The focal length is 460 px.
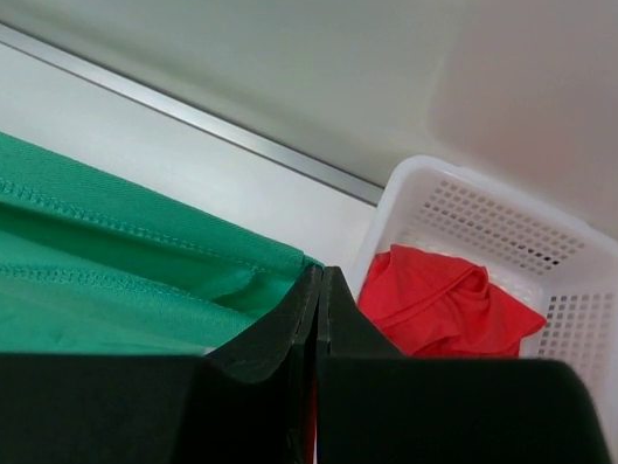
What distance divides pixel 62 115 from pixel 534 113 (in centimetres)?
49.0

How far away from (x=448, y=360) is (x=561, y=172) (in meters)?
0.43

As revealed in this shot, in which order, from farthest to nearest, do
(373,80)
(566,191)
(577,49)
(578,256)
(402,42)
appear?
(578,256) > (566,191) > (373,80) > (402,42) > (577,49)

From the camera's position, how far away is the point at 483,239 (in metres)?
0.50

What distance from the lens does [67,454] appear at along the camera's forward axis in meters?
0.03

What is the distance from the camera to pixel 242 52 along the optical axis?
0.43 metres

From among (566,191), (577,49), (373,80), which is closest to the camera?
(577,49)

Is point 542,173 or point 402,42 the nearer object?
point 402,42

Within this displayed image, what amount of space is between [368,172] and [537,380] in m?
0.52

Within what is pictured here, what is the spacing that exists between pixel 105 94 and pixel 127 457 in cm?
58.2

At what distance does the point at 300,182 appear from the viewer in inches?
21.04

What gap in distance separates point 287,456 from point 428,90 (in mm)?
351

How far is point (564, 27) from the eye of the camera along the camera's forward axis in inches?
10.33

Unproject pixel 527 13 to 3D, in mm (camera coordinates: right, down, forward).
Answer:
(133, -134, 265)

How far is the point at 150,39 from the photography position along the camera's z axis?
1.545ft

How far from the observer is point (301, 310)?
103 millimetres

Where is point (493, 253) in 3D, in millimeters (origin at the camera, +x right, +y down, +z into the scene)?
(213, 24, 515)

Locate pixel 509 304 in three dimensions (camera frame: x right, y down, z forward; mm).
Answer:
(211, 76, 469)

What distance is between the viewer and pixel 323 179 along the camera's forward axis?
0.55 meters

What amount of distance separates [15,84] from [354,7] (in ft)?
1.38

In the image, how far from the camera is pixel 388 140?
46.3 cm
